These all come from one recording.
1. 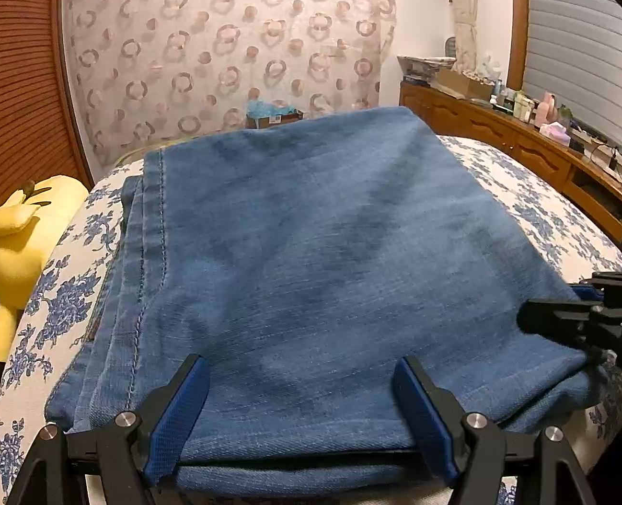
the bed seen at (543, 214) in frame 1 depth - 0.27 metres.
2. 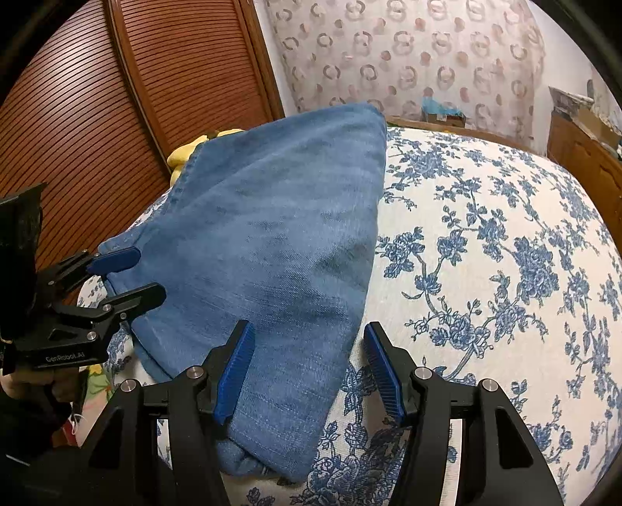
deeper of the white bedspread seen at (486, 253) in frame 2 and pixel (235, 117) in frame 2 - Pixel (235, 117) in frame 2.
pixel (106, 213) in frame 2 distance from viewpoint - 0.56 metres.
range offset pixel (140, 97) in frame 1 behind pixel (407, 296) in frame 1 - 1.38 metres.
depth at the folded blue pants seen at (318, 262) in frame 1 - 0.14 metres.
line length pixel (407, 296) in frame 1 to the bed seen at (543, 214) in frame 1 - 0.28 metres.
